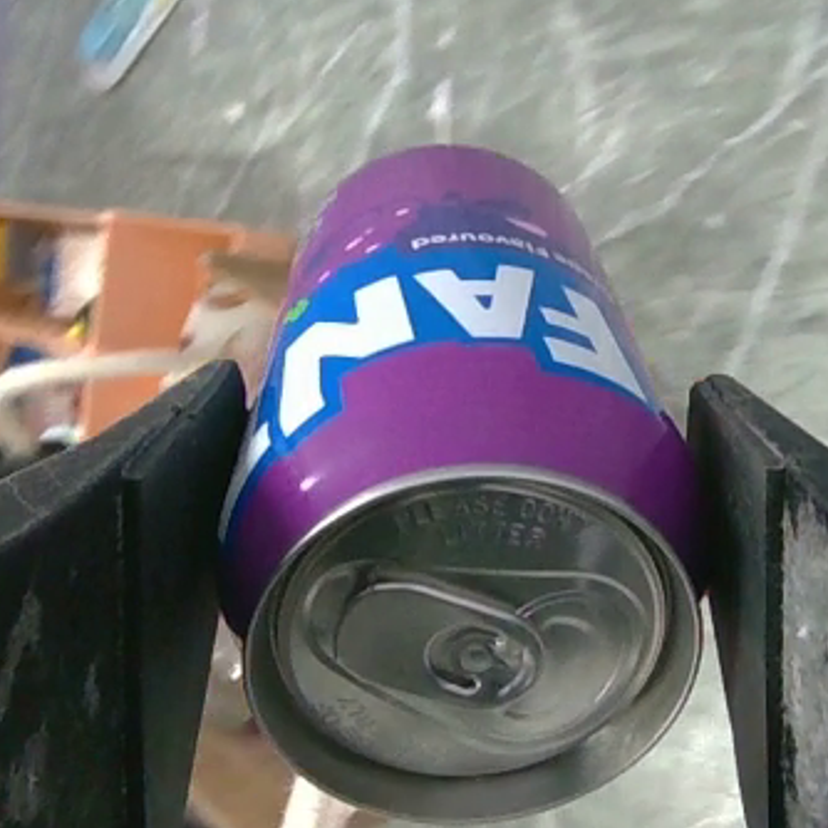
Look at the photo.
range to the purple can ... 10.9 centimeters.
the purple can width across ... 5.8 centimeters.
